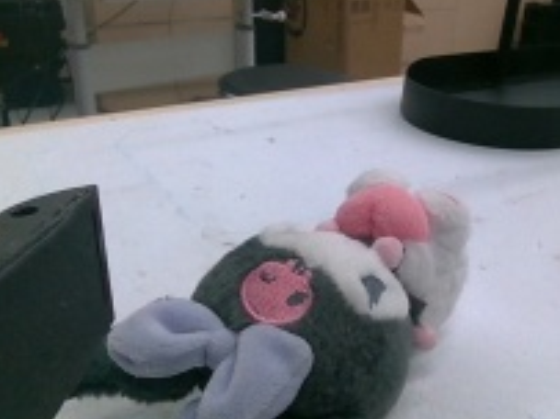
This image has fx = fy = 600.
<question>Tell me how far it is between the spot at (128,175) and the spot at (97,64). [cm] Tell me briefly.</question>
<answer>Just about 166.0 centimeters.</answer>
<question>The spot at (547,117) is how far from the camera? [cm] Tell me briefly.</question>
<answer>It's about 37.6 centimeters away.</answer>
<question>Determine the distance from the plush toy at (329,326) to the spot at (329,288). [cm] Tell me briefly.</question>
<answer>Roughly 1.1 centimeters.</answer>
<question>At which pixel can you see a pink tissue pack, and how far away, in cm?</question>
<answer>I can't find the pink tissue pack in this picture.</answer>
